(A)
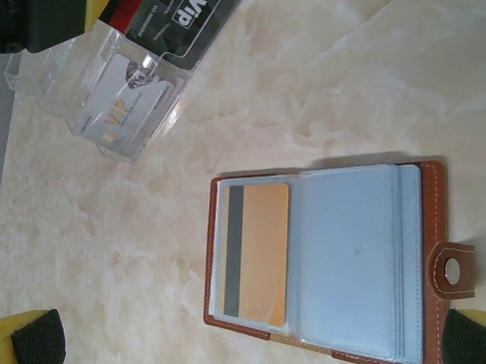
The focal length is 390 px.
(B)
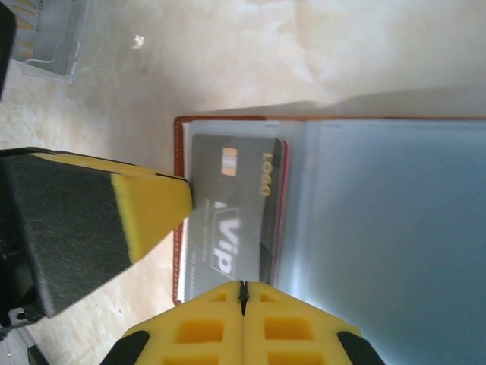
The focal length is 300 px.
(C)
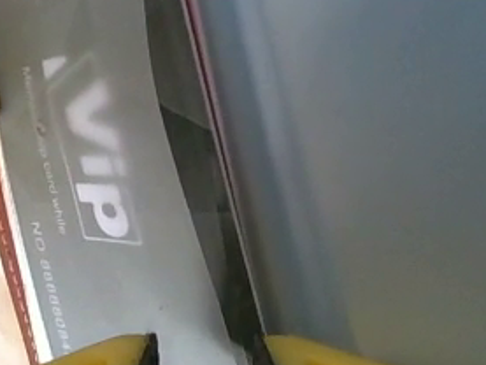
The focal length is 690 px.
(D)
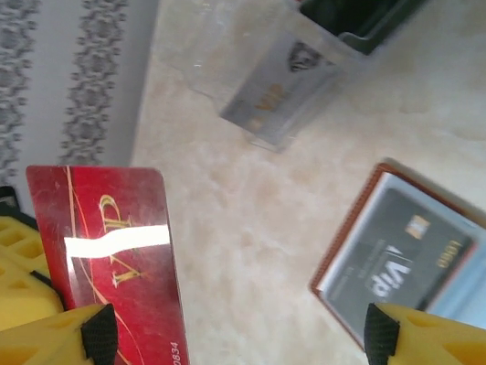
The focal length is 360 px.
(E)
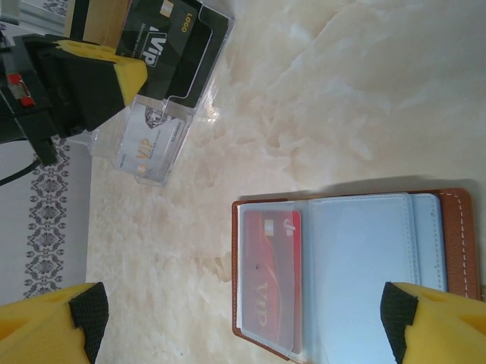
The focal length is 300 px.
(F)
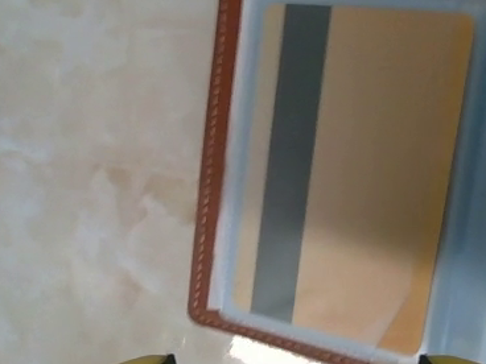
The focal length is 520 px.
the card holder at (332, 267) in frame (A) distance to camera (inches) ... 8.3
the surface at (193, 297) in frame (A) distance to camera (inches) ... 11.6
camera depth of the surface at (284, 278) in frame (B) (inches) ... 4.4
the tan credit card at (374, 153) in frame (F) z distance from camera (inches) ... 5.0
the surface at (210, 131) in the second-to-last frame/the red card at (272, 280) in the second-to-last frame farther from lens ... surface at (210, 131) in the second-to-last frame
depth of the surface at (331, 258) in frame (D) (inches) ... 9.5
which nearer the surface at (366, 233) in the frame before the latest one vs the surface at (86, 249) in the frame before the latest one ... surface at (366, 233) in the frame before the latest one
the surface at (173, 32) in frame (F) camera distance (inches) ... 6.5
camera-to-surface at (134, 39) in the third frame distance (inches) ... 3.8
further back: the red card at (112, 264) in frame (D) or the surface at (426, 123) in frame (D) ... surface at (426, 123) in frame (D)
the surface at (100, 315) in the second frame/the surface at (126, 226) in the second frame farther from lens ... surface at (100, 315) in the second frame
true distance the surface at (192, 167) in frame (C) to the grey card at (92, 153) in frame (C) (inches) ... 0.9
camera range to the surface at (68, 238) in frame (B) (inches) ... 4.1
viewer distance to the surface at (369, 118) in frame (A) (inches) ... 8.6
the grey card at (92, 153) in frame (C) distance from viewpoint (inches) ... 4.4
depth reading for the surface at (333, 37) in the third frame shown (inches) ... 3.2
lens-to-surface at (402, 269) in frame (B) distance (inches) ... 3.4
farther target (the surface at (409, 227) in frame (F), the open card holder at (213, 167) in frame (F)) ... open card holder at (213, 167) in frame (F)
